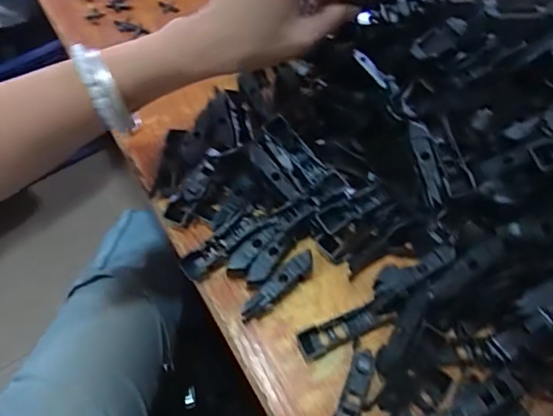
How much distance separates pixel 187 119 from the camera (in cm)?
43.8

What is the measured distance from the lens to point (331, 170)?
0.364 metres

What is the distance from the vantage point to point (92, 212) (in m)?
1.033

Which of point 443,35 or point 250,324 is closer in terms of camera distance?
point 250,324

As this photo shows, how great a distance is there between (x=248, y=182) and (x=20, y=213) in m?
0.862

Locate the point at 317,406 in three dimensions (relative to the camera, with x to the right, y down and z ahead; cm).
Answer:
(2.7, 13.0, 31.3)

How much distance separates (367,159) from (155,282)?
0.283m

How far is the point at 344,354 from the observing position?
0.331 m

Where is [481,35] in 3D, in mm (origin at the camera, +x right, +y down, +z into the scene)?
(172, -144, 403)

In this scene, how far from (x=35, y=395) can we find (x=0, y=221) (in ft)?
2.400

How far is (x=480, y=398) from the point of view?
292mm

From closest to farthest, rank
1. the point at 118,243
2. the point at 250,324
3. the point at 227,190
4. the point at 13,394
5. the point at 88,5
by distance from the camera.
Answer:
the point at 250,324, the point at 227,190, the point at 13,394, the point at 88,5, the point at 118,243

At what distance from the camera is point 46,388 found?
429 mm

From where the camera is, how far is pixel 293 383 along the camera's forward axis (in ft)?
1.057

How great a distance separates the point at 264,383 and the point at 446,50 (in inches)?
11.40

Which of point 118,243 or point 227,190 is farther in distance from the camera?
point 118,243

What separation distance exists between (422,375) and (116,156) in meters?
0.941

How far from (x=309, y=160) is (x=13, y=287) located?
2.787 feet

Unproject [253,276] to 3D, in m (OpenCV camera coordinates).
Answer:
(-0.016, 0.049, 0.340)

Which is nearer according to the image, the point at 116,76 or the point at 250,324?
the point at 116,76

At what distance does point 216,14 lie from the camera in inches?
11.73

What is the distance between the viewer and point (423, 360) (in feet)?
1.045

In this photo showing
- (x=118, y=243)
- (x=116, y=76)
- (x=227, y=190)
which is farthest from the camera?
(x=118, y=243)
